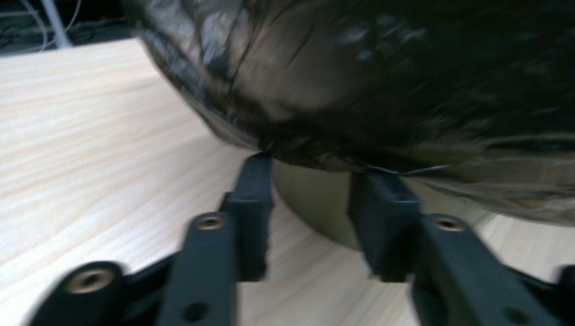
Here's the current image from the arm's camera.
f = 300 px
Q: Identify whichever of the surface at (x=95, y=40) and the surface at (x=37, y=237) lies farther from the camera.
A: surface at (x=95, y=40)
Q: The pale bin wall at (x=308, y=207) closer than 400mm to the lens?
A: Yes.
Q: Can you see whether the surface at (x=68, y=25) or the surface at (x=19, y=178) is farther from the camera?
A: surface at (x=68, y=25)
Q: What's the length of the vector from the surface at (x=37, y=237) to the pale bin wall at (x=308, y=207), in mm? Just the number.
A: 152
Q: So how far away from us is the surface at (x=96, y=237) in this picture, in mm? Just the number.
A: 165
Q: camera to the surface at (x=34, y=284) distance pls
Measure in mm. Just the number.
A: 143
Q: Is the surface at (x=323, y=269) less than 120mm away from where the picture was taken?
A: No.
